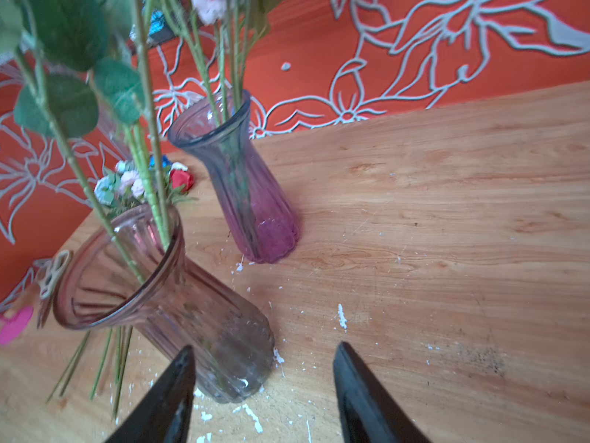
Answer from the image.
**Compute the lateral displacement of the purple vase at (261, 219) from the center of the fingertips. Roughly is fine. Spell it out.**
Left one centimetre

**Given the gripper's current pointing direction, how far ahead of the fingertips is the purple vase at (261, 219)? Roughly is fine. Spell it out.**
Twenty-four centimetres

